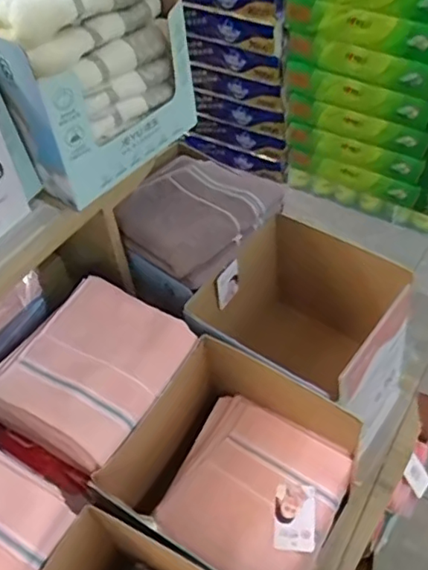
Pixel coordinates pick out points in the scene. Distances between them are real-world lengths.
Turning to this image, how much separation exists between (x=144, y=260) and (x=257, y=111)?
1488mm

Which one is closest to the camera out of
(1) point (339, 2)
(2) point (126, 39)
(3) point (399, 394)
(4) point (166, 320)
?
(2) point (126, 39)

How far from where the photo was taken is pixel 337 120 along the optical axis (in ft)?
6.235

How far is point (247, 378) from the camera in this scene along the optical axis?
69.3 cm

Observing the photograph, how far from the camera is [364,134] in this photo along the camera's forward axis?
1.898 metres

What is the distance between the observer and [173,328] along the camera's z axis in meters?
0.682

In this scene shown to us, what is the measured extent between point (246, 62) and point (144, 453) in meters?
1.617

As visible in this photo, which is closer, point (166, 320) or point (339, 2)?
point (166, 320)

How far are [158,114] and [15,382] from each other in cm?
33.1

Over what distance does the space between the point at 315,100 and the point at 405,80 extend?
0.302 metres

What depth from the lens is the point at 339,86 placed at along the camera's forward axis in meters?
1.790

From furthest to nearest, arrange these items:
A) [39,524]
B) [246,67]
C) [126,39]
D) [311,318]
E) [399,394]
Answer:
1. [246,67]
2. [311,318]
3. [399,394]
4. [126,39]
5. [39,524]

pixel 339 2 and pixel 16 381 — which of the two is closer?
pixel 16 381

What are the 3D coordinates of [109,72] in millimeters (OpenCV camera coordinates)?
(-106, -215, 592)

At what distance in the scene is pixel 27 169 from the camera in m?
0.636

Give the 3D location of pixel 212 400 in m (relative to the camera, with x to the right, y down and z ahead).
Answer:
(-0.002, 0.145, 0.737)

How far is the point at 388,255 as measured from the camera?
2.182 m

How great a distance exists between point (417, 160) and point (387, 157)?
97mm

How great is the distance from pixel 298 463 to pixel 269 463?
33 millimetres

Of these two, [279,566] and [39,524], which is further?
[279,566]

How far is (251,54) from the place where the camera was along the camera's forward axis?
1.900 metres

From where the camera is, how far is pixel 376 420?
745 mm

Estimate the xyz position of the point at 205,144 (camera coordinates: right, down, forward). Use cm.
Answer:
(-3.5, -54.9, 229.6)
